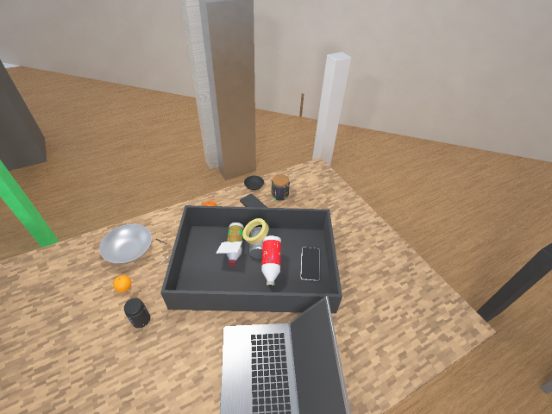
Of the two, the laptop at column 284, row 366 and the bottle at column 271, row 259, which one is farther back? the bottle
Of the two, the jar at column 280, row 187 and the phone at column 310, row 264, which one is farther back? the jar
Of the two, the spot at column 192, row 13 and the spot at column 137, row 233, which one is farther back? the spot at column 192, row 13
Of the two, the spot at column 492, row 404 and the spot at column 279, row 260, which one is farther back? the spot at column 492, row 404
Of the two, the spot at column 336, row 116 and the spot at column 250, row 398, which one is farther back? the spot at column 336, row 116
